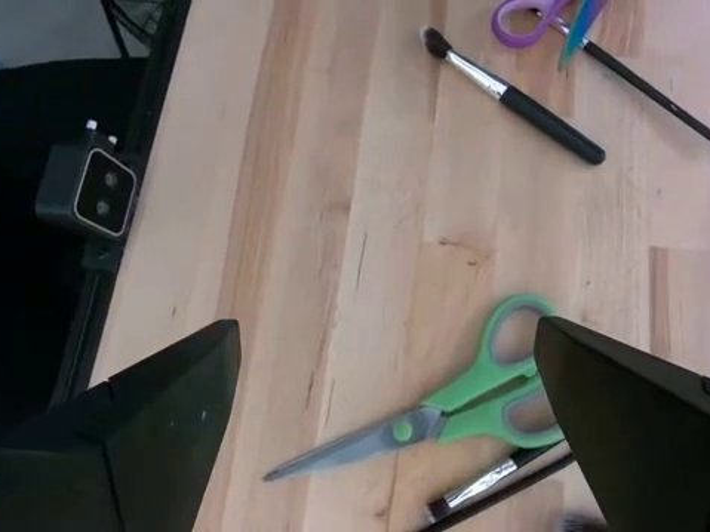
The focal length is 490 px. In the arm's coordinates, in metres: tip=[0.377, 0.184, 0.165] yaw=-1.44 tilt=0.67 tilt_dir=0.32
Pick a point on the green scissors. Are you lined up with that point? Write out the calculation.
Green scissors: pixel (443, 421)
Where the gripper would land if lowered vertically: (420, 382)
Gap right in the image ≈ 0.011 m
Gap up in the image ≈ -0.021 m
Image right, in the arm's axes = (cos(yaw), sin(yaw)) = (cos(-1.44), sin(-1.44)) = (0.130, -0.991)
Image up, in the arm's axes = (-sin(yaw), cos(yaw)) = (0.991, 0.130)
Move = gap right · image right + gap up · image up = 0.011 · (0.130, -0.991) + (-0.021) · (0.991, 0.130) = (-0.019, -0.014) m
Target = tip + move = (0.377, 0.184) + (-0.019, -0.014) = (0.358, 0.170) m
Length of the move = √((-0.019)² + (-0.014)²) = 0.024 m
Lined up (within 0.02 m)? 0.024 ≥ 0.02, so no
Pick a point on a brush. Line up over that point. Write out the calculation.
Brush: pixel (516, 101)
Where the gripper would land if lowered vertically: (420, 382)
Gap right in the image ≈ 0.065 m
Gap up in the image ≈ 0.168 m
Image right, in the arm's axes = (cos(yaw), sin(yaw)) = (cos(-1.44), sin(-1.44)) = (0.130, -0.991)
Image up, in the arm's axes = (-sin(yaw), cos(yaw)) = (0.991, 0.130)
Move = gap right · image right + gap up · image up = 0.065 · (0.130, -0.991) + 0.168 · (0.991, 0.130) = (0.175, -0.043) m
Target = tip + move = (0.377, 0.184) + (0.175, -0.043) = (0.552, 0.141) m
Length of the move = √(0.175² + (-0.043)²) = 0.180 m
Lined up before the move (within 0.02 m)? 0.180 ≥ 0.02, so no
